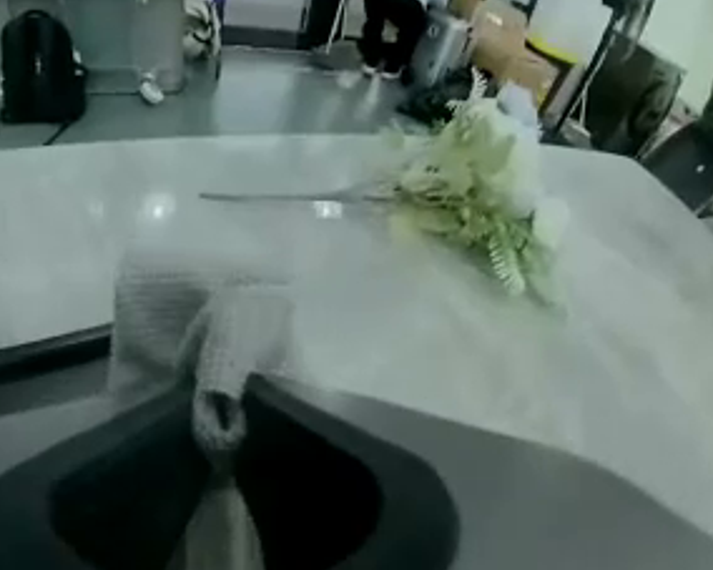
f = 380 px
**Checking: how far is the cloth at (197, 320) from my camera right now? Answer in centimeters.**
around 10.6 centimeters

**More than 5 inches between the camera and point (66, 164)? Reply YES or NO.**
YES

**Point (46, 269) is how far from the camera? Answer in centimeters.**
around 19.4 centimeters

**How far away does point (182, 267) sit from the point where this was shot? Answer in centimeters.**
around 11.1 centimeters

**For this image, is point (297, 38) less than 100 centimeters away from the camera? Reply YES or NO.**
NO

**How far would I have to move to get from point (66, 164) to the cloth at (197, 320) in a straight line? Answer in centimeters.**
around 26.7 centimeters

